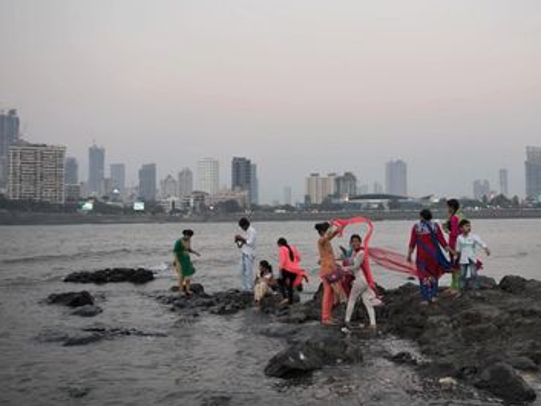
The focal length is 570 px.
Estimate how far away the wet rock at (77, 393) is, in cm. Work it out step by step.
Endpoints: (66, 390), (91, 390)
Physical span: about 41.9 cm
Span in pixels = 91 - 66 = 25 px
Depth = focal length * physical span / span in pixels = 570 * 41.9 / 25 = 955.3 cm
